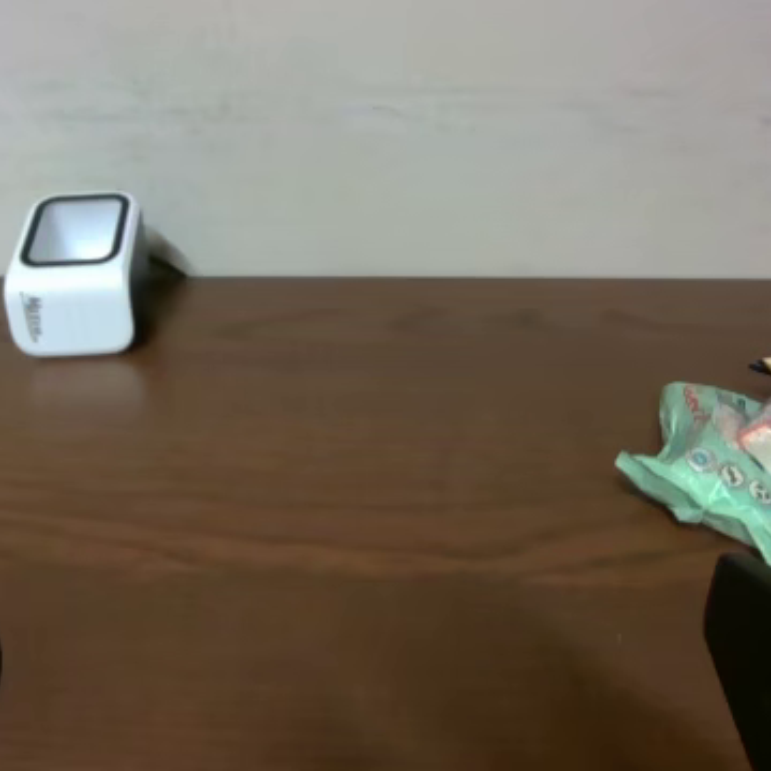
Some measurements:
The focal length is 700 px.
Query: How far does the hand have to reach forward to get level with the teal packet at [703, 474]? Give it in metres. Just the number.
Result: 0.214
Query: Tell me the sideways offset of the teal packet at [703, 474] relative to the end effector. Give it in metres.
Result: 0.177 to the right
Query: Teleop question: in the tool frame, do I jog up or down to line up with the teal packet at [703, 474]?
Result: down
